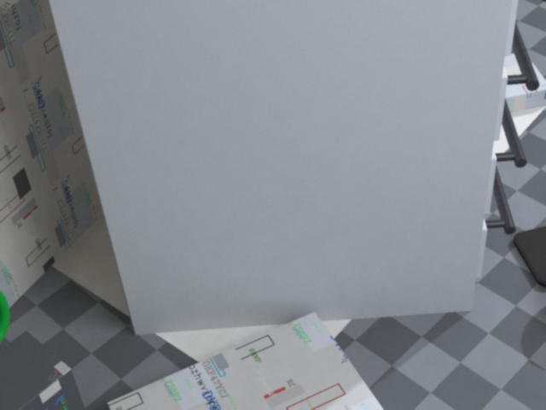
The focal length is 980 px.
How far is the spot at pixel <343, 202> from me, looking through this camera?
0.815 meters
quick q: the spot at pixel <243, 404> under 0.4 meters from the cam? Yes or no?
No
Would you say the spot at pixel <508, 130> is behind the spot at pixel <252, 35>, depth-wise, from the camera's view? Yes or no?
Yes
What's the spatial distance between the spot at pixel <133, 391> and the spot at pixel <252, 35>?
0.344 meters
depth of the spot at pixel <481, 224>
0.840 meters
How far does the camera sit from the spot at pixel <200, 361>?
0.900 meters
Distance of the spot at pixel <133, 391> from the lens?
0.855 meters
